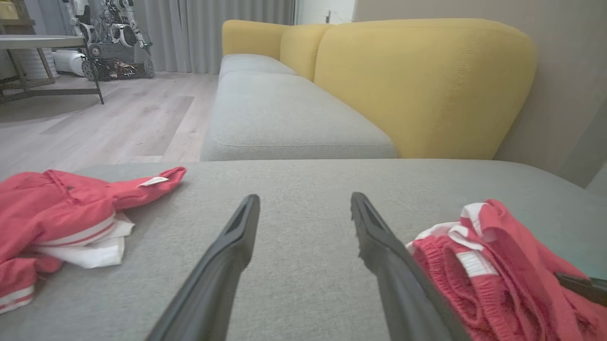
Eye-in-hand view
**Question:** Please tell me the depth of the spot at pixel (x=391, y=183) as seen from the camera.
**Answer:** The spot at pixel (x=391, y=183) sits about 0.382 meters away.

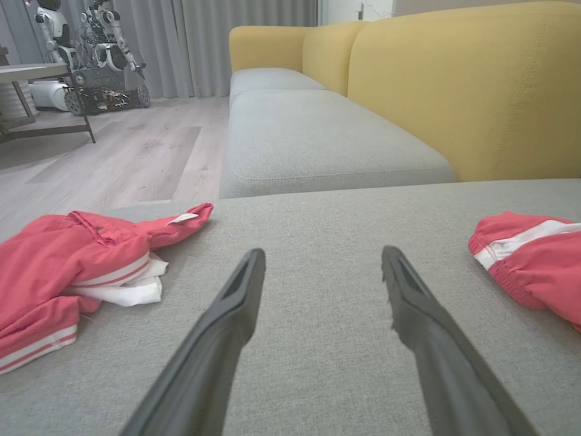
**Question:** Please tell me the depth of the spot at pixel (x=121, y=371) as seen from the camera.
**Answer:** The spot at pixel (x=121, y=371) sits about 0.223 meters away.

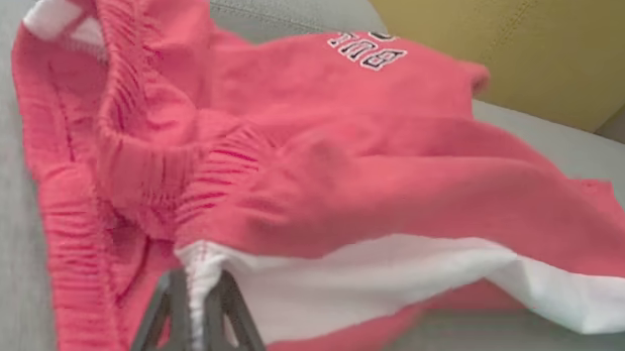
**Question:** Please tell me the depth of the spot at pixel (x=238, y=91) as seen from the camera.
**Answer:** The spot at pixel (x=238, y=91) sits about 0.226 meters away.

